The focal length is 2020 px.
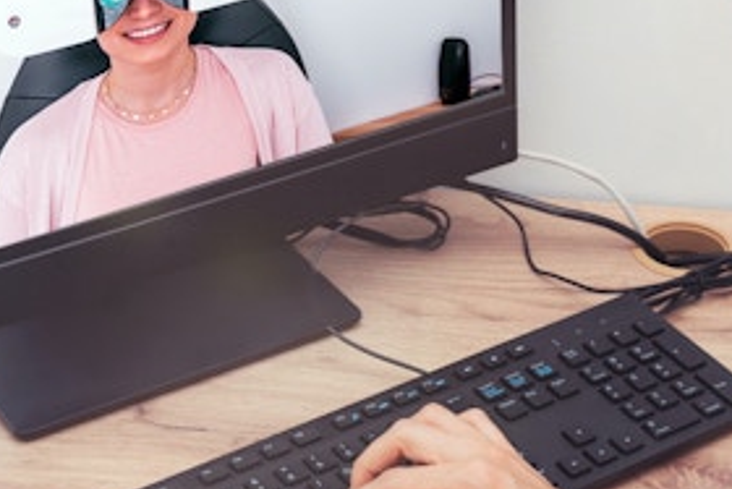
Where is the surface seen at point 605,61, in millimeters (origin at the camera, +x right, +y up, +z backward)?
(183, 140, -1543)

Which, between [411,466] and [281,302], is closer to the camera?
[411,466]

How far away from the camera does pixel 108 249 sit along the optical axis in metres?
1.31

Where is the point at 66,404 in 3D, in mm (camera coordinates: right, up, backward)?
(-192, -102, -1306)

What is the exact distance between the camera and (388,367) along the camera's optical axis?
1362 mm

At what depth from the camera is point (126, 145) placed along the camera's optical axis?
50.8 inches

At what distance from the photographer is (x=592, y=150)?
1.58 m

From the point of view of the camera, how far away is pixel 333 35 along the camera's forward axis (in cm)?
133

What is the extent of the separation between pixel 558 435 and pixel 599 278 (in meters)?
0.22

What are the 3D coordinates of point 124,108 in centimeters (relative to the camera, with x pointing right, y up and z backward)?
(-15, 9, -127)

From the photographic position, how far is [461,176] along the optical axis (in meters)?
1.46

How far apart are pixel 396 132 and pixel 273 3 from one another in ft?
0.50

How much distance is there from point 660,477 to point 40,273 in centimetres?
41

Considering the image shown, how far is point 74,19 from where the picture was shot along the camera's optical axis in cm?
122

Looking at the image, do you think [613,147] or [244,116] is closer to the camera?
[244,116]

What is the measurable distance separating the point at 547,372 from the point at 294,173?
22 centimetres

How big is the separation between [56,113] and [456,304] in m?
0.34

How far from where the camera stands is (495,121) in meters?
1.45

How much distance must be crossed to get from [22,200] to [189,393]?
17 cm

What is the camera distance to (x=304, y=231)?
1.44m

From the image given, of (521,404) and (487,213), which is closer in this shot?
(521,404)
